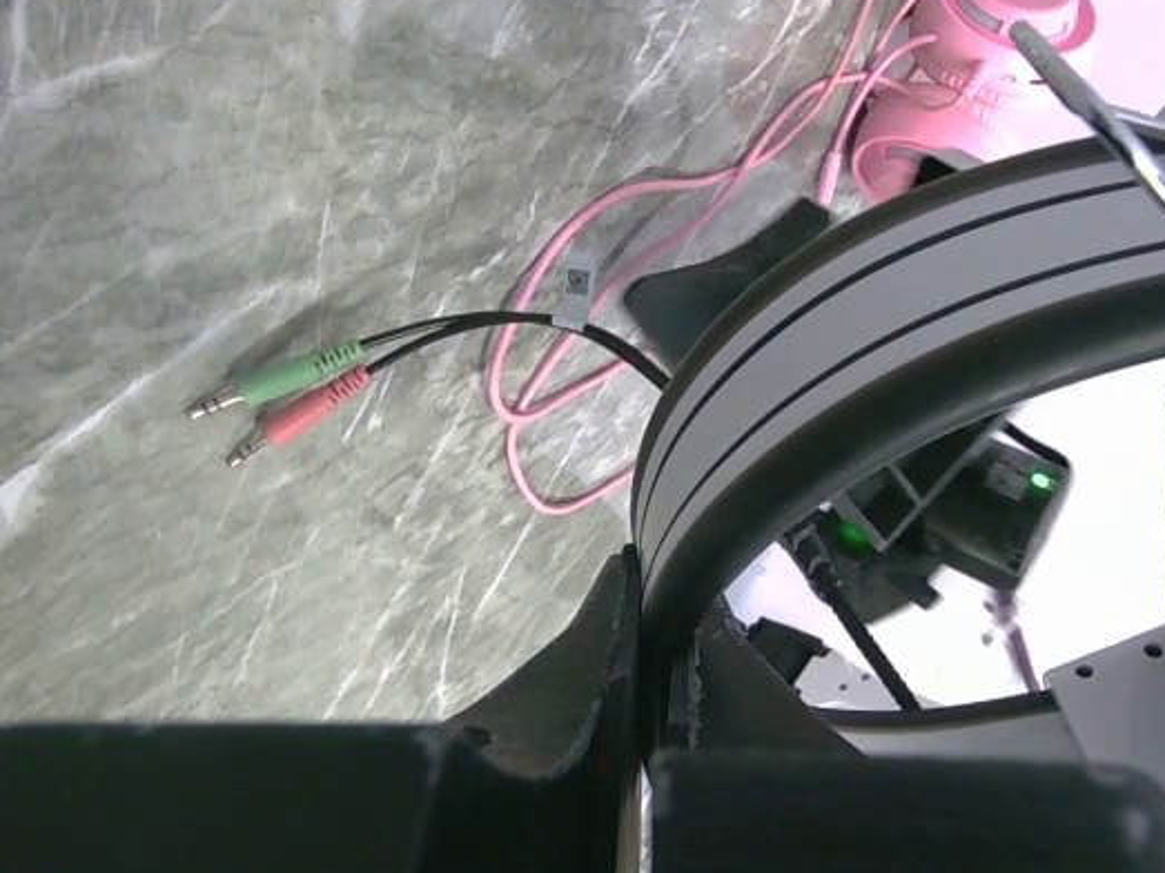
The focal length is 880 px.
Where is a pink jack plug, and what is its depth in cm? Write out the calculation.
Pixel: (315, 404)
Endpoints: (225, 459), (369, 375)
Size in the image = sqrt((369 - 225)^2 + (459 - 375)^2) = 167 px
Physical size: about 5.0 cm
Distance from the camera = focal length * physical size / size in the image = 880 * 5.0 / 167 = 26.3 cm
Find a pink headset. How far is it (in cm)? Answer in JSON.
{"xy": [972, 74], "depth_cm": 44.0}
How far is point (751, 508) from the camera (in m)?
0.094
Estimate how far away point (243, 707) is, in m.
0.328
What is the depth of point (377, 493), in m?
0.327
